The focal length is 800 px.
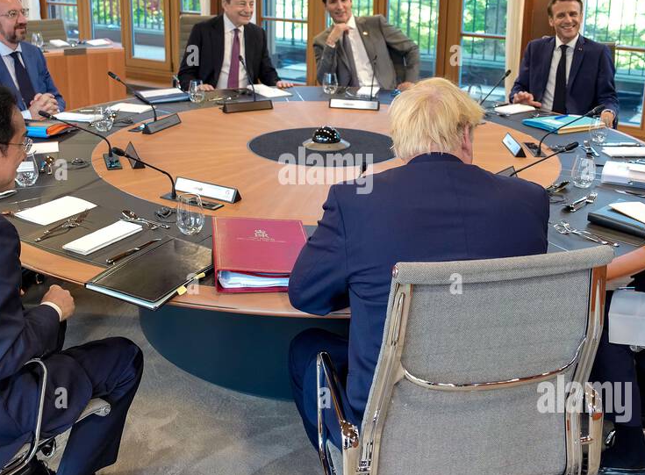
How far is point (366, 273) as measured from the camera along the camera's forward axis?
1.85 metres

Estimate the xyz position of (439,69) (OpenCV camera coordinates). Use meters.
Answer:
(1.02, -1.47, 7.01)

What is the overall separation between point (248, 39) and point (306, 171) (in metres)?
2.26

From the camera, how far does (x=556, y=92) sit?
15.2 feet

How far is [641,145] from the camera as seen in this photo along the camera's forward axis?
3639mm

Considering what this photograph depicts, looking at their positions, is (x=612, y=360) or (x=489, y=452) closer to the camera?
(x=489, y=452)

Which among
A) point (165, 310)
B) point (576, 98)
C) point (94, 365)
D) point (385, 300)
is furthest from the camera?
point (576, 98)

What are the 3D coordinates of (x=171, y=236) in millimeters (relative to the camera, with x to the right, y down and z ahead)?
(-482, -4, 2569)

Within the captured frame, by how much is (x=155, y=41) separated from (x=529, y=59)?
4893 mm

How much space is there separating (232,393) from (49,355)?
109 centimetres

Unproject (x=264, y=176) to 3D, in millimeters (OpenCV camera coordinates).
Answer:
(-232, -246, 3211)

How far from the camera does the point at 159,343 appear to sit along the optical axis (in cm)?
333

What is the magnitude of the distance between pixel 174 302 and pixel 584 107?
10.6 ft

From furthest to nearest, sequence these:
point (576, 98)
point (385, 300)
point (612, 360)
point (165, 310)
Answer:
point (576, 98)
point (165, 310)
point (612, 360)
point (385, 300)

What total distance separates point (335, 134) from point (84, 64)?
3.73 m

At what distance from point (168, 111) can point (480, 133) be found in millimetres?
1633

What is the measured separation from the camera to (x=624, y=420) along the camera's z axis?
8.62 ft

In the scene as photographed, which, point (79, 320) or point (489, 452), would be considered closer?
point (489, 452)

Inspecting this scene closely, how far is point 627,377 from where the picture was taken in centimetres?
258

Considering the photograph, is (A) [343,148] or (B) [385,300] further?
(A) [343,148]

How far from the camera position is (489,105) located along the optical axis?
14.9 feet

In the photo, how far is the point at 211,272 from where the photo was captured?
232 cm

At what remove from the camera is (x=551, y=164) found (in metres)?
3.38
